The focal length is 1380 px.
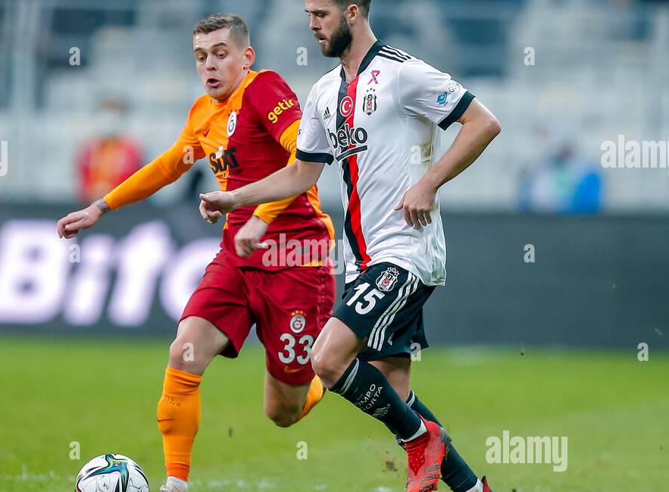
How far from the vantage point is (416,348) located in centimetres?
644

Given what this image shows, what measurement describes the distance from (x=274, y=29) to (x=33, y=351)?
471 cm

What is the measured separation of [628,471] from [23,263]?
851 centimetres

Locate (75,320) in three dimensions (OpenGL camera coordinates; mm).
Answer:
(-2870, -822, -15249)

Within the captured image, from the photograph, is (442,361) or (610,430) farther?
(442,361)

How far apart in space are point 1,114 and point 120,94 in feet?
4.76

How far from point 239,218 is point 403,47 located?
29.3ft

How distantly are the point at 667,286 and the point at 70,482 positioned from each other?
909 centimetres

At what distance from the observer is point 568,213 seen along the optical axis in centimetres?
1535

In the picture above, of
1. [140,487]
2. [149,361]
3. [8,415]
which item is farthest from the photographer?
[149,361]

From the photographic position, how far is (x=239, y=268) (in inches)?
279

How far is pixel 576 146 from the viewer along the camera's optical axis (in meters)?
16.4

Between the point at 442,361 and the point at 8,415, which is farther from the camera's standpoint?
the point at 442,361

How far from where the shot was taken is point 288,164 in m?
7.05

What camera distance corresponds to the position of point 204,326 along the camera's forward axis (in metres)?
6.90

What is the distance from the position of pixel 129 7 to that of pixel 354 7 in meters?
10.2

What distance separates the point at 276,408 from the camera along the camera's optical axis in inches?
282

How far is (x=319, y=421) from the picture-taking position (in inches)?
430

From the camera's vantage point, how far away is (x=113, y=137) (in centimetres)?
1635

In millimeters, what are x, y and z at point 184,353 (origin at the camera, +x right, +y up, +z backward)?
(-741, -532, -6811)

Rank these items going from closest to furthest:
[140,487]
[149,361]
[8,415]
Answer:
[140,487]
[8,415]
[149,361]

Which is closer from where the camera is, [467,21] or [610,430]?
[610,430]

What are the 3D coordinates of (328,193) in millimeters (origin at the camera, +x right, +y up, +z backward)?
(-71, 610, -16186)
